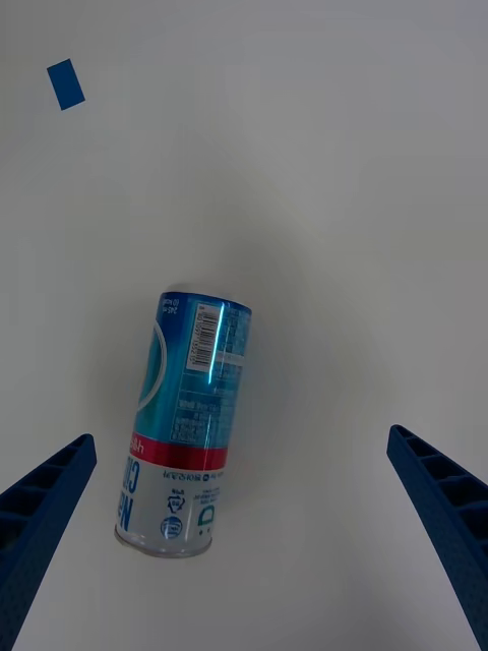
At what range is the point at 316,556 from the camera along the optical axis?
22.8 centimetres

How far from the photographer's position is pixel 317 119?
268mm

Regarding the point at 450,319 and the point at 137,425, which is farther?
the point at 450,319

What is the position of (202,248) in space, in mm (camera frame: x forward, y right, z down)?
(261, -24, -52)

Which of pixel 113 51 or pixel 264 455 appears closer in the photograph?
pixel 264 455

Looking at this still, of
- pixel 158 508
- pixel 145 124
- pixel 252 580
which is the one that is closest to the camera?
pixel 158 508

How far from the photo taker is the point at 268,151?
0.876 ft

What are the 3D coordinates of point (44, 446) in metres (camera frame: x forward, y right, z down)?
(0.250, -0.123, 0.074)

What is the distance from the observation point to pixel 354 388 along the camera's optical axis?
240 mm

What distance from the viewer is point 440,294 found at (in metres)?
0.244

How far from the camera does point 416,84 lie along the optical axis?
26.5 cm

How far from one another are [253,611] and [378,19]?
0.391 m

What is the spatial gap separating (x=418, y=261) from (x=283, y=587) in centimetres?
21.0

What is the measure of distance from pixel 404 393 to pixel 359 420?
0.031m

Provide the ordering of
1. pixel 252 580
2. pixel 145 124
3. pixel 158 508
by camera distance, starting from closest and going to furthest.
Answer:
1. pixel 158 508
2. pixel 252 580
3. pixel 145 124

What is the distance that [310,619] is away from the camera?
0.223 meters

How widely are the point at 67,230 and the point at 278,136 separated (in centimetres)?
15.6

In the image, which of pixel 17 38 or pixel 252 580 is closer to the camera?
pixel 252 580

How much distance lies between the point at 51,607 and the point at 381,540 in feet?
0.651

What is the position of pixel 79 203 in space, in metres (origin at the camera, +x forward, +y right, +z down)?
(0.272, -0.110, -0.085)

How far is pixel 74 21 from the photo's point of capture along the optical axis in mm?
294

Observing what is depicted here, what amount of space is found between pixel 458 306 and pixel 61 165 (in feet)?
0.917

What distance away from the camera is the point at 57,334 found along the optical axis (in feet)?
0.853
